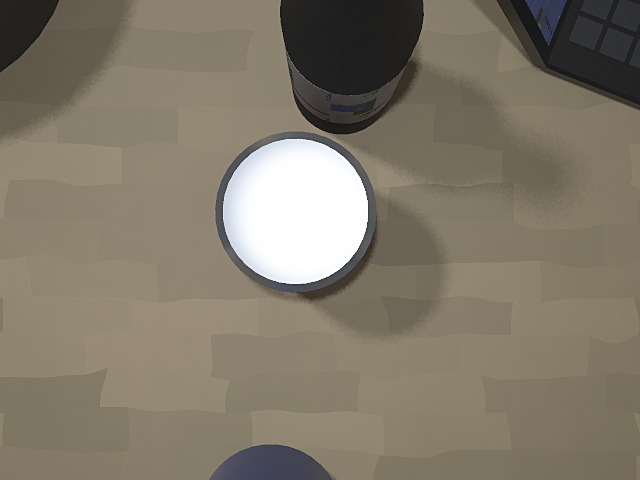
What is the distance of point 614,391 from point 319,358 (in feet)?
0.585

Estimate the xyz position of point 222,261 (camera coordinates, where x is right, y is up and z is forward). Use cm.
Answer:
(-5.9, -1.3, 44.4)

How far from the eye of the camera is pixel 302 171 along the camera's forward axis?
33.4 cm

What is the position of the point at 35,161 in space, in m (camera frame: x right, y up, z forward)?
(-0.172, 0.047, 0.444)

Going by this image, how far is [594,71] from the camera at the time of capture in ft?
1.421

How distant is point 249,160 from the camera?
0.334 m

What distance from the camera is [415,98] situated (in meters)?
0.445

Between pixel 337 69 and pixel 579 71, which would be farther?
pixel 579 71

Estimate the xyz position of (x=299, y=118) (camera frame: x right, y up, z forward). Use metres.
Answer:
(-0.012, 0.073, 0.445)

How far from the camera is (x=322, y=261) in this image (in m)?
0.334

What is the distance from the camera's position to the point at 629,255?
44.4cm

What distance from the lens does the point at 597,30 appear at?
43.2 cm

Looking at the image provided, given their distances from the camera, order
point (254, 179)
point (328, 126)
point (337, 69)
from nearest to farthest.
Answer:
point (337, 69) < point (254, 179) < point (328, 126)

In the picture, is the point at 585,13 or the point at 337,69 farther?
the point at 585,13

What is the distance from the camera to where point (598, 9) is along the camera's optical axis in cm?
43.2

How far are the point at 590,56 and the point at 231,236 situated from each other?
0.808ft

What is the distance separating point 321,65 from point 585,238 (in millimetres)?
226

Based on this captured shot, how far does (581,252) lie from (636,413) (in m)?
0.102

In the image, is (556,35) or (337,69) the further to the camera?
(556,35)

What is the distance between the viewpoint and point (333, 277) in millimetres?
336

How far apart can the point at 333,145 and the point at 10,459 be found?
0.921 feet

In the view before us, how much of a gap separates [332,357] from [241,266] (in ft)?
0.425

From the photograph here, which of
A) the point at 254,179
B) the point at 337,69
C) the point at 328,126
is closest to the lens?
the point at 337,69
